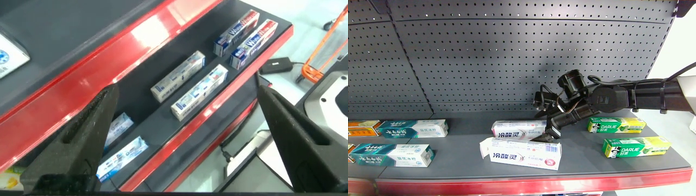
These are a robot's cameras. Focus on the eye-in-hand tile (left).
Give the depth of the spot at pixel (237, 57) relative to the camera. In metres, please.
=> About 0.612m.
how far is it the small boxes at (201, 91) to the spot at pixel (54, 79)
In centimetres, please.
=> About 44.1cm.
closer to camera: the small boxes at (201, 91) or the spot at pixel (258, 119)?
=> The small boxes at (201, 91).
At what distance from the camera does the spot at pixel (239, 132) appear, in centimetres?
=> About 105.7cm.
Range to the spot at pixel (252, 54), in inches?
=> About 26.1in.
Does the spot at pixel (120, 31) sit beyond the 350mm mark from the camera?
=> No.
